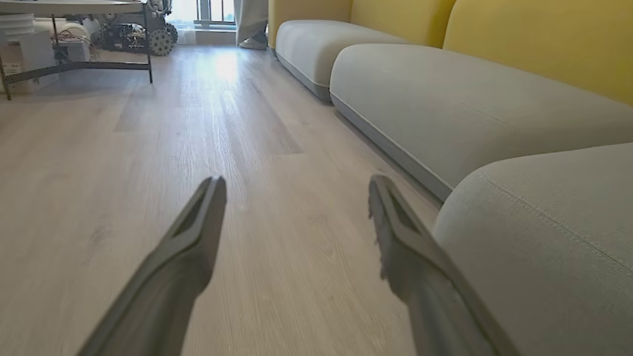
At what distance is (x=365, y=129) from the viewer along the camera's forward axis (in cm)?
142.3

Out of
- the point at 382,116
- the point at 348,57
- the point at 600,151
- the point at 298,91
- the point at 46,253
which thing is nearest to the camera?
the point at 600,151

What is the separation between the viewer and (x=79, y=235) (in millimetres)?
860

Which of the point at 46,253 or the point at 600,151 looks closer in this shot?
the point at 600,151

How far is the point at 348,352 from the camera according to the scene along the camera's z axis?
65.9 centimetres

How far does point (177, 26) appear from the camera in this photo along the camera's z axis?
307.9cm

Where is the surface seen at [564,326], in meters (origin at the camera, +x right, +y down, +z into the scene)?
(0.292, 0.175, 0.439)

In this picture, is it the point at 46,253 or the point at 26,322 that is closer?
the point at 26,322

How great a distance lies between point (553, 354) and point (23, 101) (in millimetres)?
2128

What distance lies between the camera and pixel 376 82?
1294mm

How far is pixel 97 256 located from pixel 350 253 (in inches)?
22.74

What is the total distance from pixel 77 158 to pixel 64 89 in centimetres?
90.6

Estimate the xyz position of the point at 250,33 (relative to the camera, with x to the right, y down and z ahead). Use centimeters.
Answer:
(-57.2, -125.3, 300.4)

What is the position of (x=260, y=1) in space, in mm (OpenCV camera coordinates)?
(-479, -1497, 2917)

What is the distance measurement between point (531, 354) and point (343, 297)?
14.29 inches

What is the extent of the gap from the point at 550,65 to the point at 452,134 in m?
0.609

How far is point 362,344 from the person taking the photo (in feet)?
2.220

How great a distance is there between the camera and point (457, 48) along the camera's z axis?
1.636m

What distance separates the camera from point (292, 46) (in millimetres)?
2214

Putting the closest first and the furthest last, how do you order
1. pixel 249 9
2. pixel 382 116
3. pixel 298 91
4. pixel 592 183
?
pixel 592 183 < pixel 382 116 < pixel 298 91 < pixel 249 9

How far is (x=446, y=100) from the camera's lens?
3.217 ft

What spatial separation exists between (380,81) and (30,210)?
3.716ft

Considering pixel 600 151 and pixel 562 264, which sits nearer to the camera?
pixel 562 264
